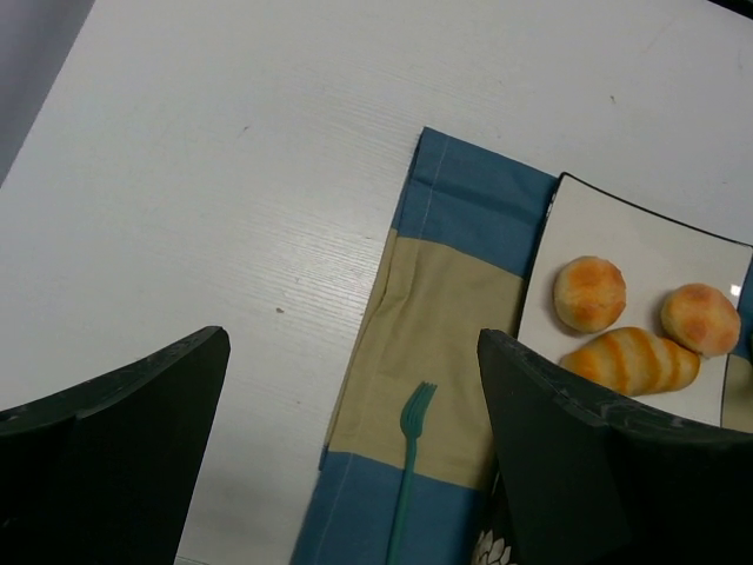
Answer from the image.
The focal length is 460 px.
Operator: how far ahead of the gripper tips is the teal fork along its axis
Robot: The remaining forward travel before the fingers are even with the teal fork is 0.082 m.
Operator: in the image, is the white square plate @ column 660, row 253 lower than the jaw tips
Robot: No.
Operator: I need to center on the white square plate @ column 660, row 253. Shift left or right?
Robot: With respect to the fingers, the white square plate is located on the right.
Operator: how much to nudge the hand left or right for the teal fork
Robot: Centering the tool tip on the teal fork calls for a sideways translation of 0.043 m right.
